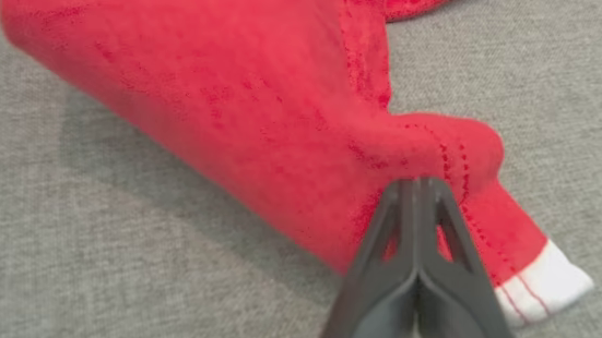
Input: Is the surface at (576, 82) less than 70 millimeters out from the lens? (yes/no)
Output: No.
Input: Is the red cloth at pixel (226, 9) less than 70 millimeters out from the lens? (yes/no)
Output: No.
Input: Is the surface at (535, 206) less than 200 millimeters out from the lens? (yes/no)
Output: Yes.
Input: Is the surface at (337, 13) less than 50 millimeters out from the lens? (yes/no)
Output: No.
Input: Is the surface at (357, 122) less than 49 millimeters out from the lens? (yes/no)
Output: No.
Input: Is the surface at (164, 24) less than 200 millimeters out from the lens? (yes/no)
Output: Yes.
